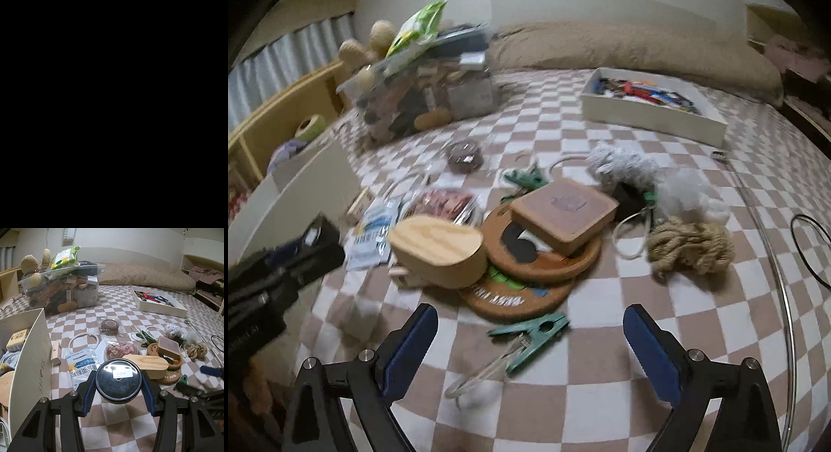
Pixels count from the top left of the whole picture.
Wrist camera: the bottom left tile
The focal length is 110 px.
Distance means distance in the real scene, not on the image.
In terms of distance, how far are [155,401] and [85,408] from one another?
0.172 feet

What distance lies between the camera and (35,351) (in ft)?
0.430

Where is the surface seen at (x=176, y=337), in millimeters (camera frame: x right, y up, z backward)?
(193, 10, -273)

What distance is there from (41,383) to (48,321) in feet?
1.026

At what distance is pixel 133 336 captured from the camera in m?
0.304

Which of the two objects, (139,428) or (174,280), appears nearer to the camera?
(139,428)

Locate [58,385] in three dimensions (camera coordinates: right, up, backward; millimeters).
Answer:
(-107, -86, -175)

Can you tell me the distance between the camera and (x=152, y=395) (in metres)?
0.069

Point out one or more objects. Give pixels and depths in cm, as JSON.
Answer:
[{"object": "cream cardboard shoebox", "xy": [31, 352], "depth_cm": 11.3}, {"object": "checked bedspread", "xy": [118, 426], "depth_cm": 12.3}, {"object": "round glossy black tin", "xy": [118, 380], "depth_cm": 9.8}]

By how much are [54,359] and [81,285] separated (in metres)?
0.335

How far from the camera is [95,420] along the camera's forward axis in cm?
12.9

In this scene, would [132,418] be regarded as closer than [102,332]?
Yes

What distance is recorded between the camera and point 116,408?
149 millimetres

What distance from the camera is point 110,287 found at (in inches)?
30.62

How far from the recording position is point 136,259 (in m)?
0.971

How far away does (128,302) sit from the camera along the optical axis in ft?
1.741

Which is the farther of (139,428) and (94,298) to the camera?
(94,298)

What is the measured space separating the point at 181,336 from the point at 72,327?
37.8 centimetres
